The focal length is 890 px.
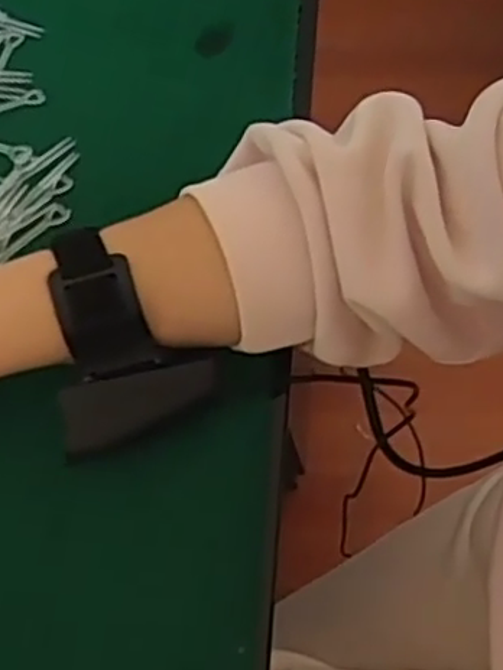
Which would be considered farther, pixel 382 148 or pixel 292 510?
pixel 292 510

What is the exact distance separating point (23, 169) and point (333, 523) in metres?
0.713

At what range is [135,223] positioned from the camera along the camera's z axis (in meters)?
0.426

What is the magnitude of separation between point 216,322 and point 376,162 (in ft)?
0.344

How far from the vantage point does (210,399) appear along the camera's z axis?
0.416m

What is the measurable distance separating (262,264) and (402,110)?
0.324ft

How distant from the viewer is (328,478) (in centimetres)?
110.7

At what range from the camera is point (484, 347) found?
0.430 meters

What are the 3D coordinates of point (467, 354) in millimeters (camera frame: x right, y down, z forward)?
(106, 10, 429)

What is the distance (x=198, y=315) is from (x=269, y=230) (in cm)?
5.1

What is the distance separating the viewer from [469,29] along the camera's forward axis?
153.1 cm

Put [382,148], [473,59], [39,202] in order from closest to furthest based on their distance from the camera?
[382,148], [39,202], [473,59]

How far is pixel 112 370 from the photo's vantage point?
1.347 feet

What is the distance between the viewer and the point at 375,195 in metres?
0.382

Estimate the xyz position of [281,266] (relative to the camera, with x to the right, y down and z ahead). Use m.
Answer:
(0.014, -0.032, 0.411)

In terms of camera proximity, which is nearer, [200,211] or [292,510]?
[200,211]

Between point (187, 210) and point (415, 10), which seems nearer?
point (187, 210)

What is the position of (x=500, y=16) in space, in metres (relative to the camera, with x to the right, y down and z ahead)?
(0.444, -0.571, 1.518)

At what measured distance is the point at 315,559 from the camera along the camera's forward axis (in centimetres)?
110.3

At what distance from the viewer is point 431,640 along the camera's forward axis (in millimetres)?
596

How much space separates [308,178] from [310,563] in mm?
788

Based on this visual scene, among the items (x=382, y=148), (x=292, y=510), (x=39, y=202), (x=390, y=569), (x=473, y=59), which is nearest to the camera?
(x=382, y=148)

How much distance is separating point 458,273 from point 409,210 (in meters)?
0.037
